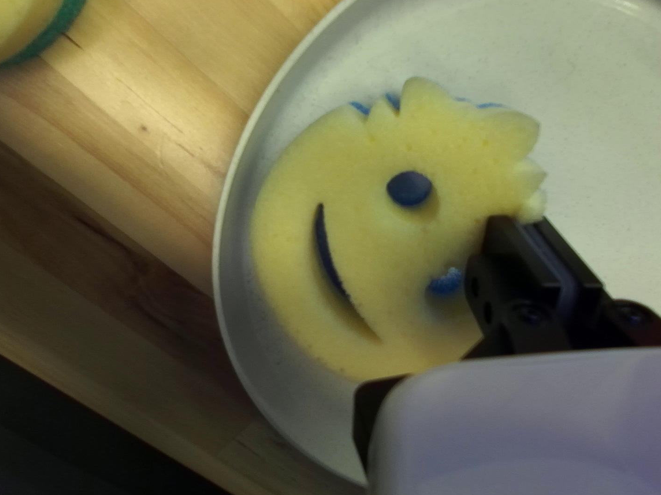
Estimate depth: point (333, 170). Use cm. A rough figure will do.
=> Its depth is about 16 cm.
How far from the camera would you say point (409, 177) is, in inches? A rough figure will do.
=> It's roughly 6 in from the lens.
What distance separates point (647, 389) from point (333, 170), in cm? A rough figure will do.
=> I'd say 11 cm.
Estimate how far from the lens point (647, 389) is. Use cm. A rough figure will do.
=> Roughly 8 cm.
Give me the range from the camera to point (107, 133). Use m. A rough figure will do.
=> About 0.19 m from the camera.
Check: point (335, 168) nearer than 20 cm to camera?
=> yes
